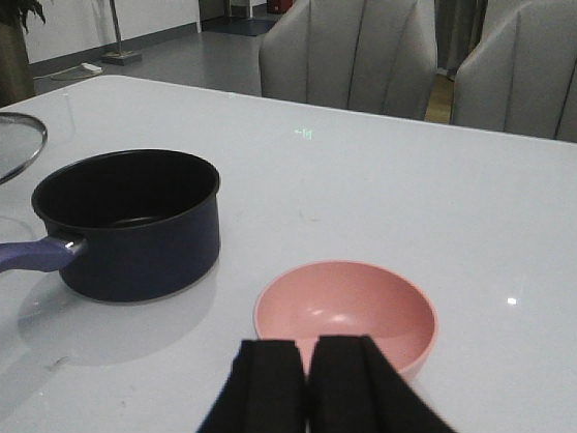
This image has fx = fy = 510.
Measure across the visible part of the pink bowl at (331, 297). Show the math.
Physical span ≈ 13.3 cm
Edge pixels: (254, 309), (437, 326)
Span in the image = √((437 - 254)² + (326 - 309)²) = 184 px
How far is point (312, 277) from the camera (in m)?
0.43
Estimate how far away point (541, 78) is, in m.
1.17
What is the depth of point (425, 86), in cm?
122.0
